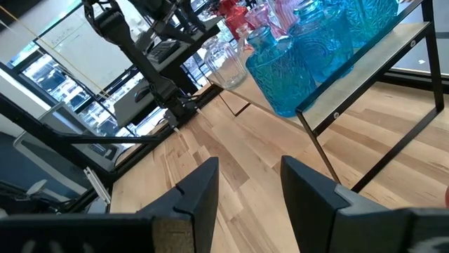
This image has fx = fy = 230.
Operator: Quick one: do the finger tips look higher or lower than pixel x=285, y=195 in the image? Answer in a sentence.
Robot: In the image, the finger tips appear higher than pixel x=285, y=195.
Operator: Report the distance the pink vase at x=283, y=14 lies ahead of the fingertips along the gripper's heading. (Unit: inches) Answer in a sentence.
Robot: It's 11.2 in.
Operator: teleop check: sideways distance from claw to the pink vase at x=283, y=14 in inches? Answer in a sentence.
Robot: I'd say 2.7 in to the right.
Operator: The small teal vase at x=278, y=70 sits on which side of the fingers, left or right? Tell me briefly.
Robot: Right, as far as I can tell.
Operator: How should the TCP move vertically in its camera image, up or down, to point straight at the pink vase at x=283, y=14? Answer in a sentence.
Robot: The answer is up.
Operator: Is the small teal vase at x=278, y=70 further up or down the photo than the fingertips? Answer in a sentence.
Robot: The small teal vase at x=278, y=70 is further up in the photo.
